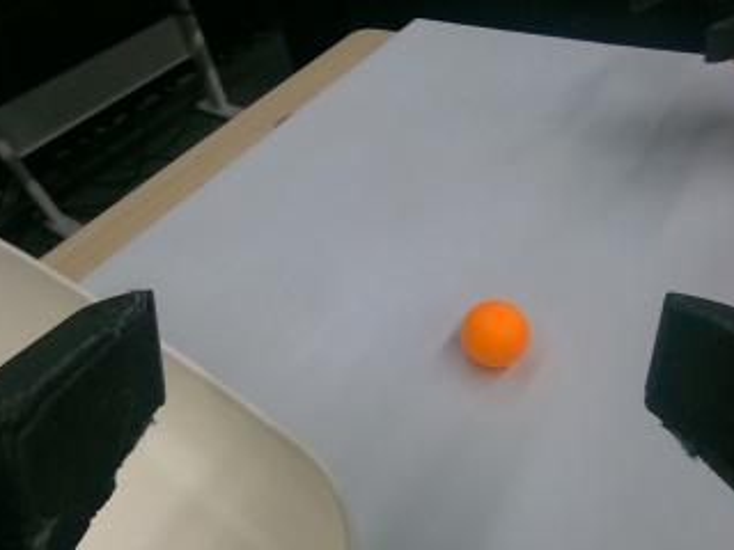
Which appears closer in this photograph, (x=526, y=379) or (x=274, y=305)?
(x=526, y=379)

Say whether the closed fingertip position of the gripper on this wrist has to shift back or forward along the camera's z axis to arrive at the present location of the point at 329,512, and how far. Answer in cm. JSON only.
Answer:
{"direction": "forward", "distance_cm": 2.6}

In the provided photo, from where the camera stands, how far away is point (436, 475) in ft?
0.900

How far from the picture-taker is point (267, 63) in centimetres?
205.7

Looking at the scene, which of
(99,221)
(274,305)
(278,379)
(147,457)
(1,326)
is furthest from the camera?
(99,221)

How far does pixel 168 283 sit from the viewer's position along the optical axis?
41.3 centimetres

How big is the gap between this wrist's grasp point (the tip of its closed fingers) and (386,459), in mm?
198

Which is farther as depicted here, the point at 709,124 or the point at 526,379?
the point at 709,124

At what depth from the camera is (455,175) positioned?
1.488ft

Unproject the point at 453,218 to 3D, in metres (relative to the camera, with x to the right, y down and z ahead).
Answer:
(0.072, -0.047, 0.418)

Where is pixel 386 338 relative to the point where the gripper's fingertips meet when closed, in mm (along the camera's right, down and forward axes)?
(5, 36, 230)

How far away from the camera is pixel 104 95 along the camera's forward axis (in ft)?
5.192

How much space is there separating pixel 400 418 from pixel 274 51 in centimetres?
212.6

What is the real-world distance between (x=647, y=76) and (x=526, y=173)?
189 mm

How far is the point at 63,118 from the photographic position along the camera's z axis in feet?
5.022

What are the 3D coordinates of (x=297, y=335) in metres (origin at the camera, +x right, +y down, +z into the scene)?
(-0.050, 0.043, 0.356)

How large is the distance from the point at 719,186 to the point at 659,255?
0.309ft

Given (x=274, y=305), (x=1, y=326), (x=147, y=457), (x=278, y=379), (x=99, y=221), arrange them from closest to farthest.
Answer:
(x=1, y=326)
(x=147, y=457)
(x=278, y=379)
(x=274, y=305)
(x=99, y=221)

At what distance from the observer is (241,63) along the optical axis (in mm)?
2086

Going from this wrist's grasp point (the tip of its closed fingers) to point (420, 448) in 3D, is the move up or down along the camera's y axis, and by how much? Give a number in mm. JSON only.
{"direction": "down", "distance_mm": 92}

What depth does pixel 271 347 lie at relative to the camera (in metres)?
0.352

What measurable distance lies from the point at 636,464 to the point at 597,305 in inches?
4.21

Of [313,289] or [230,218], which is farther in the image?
[230,218]

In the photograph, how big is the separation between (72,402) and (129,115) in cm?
211.9

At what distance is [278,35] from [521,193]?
2.090 metres

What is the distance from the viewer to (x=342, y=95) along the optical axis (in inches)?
22.24

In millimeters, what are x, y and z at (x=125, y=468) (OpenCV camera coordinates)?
(-145, 116, 295)
